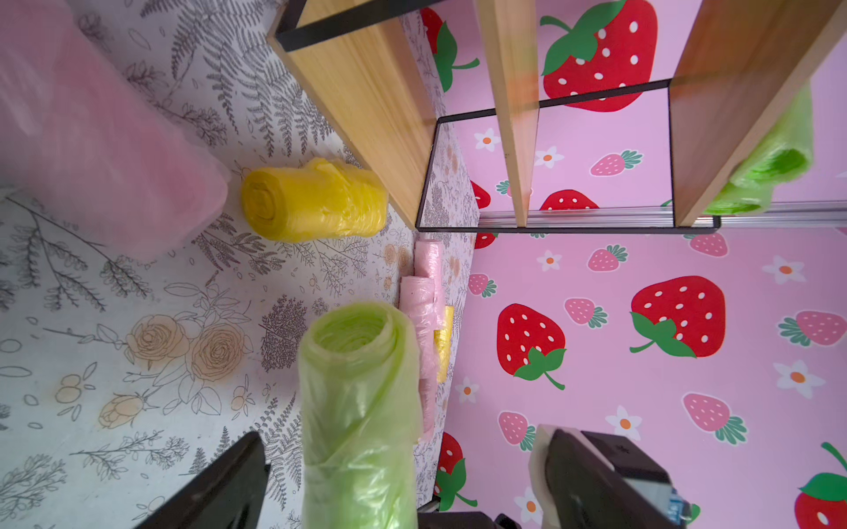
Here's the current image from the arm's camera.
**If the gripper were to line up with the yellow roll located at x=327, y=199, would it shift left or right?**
Left, that's it.

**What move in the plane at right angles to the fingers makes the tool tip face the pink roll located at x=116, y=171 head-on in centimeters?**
About 12.2 cm to the left and 6.9 cm up.

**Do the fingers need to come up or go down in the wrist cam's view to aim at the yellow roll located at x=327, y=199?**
Up, as the camera sees it.

